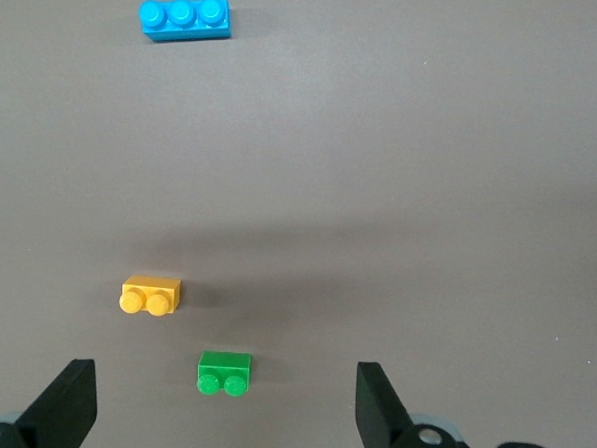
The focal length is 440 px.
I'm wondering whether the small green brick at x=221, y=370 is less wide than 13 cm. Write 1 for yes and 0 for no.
1
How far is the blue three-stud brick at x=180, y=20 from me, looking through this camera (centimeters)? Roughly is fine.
Approximately 46 cm.
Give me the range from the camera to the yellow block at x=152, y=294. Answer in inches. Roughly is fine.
Its depth is about 20 in.
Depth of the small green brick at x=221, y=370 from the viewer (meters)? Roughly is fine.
I'd say 0.53 m.
